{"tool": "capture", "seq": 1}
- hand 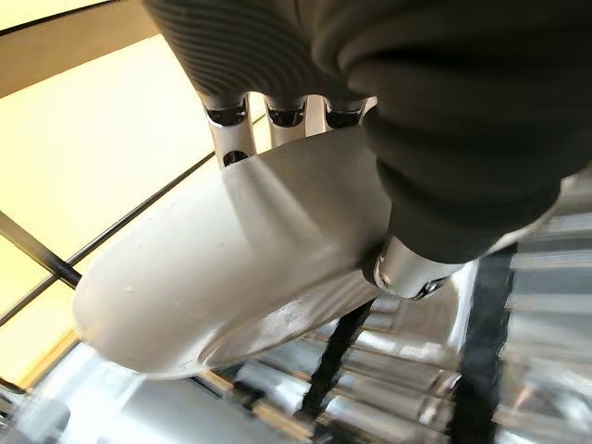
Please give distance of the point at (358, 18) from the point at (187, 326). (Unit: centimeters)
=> 10.6 centimeters
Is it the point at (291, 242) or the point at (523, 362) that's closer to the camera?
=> The point at (291, 242)
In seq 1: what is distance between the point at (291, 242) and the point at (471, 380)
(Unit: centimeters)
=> 12.4 centimeters
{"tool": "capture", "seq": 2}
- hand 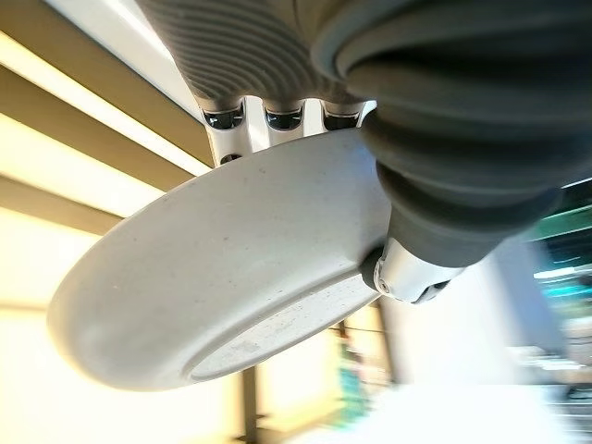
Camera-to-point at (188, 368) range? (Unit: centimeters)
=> 13.6 centimeters
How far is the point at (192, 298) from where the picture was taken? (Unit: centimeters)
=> 9.9 centimeters
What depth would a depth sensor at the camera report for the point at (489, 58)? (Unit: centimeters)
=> 4.4 centimeters
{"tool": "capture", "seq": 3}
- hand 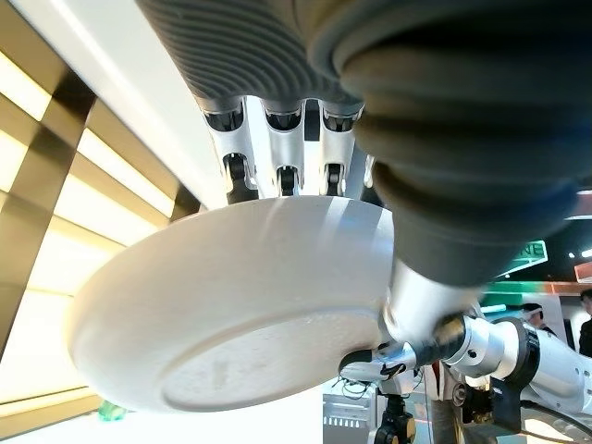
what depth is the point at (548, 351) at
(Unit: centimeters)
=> 31.3 centimeters
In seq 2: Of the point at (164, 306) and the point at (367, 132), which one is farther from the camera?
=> The point at (164, 306)
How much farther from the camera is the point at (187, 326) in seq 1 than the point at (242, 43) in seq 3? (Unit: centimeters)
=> 3.6 centimeters
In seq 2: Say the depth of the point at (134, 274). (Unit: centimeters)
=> 9.3 centimeters
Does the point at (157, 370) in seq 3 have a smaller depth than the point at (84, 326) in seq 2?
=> No
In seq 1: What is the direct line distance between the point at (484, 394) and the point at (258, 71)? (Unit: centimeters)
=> 17.1 centimeters
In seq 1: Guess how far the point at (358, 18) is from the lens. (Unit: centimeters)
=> 5.0 centimeters
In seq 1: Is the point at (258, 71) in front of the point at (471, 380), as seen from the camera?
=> Yes
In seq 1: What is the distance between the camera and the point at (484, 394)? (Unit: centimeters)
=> 14.3 centimeters
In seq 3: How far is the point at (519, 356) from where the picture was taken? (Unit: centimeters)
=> 31.3 centimeters
